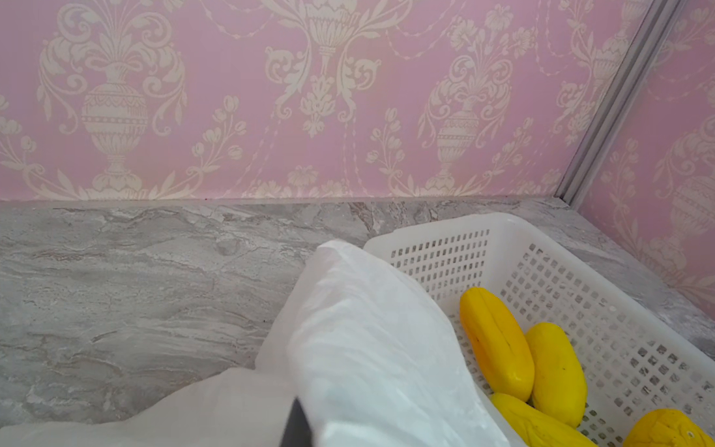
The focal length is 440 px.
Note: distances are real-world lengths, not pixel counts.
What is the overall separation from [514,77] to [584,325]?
1.350 ft

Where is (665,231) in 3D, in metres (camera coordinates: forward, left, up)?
(0.844, -0.547, -0.006)

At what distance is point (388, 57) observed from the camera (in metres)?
0.65

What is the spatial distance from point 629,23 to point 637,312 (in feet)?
1.79

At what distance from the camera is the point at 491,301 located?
21.35 inches

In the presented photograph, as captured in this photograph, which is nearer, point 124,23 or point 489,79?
point 124,23

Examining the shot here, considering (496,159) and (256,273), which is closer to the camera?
(256,273)

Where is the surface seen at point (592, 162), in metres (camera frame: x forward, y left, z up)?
(0.934, -0.475, 0.122)

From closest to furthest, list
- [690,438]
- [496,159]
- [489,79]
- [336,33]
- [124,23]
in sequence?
[690,438] < [124,23] < [336,33] < [489,79] < [496,159]

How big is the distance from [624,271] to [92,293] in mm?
789

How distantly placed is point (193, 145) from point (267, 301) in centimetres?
24.9

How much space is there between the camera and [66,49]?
0.48 metres

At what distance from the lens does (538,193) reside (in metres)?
0.98

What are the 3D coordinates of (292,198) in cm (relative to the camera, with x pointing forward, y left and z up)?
(73.5, 11.2, 4.3)

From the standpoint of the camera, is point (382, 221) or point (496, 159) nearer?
point (382, 221)

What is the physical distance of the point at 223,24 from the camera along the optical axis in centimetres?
53.7

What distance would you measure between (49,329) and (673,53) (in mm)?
1011

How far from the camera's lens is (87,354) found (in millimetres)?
415

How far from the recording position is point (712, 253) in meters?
0.79

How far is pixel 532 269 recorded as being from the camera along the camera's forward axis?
1.920 feet

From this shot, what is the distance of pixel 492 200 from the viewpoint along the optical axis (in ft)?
2.85

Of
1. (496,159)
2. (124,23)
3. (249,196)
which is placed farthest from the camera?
(496,159)

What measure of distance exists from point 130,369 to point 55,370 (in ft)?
0.21
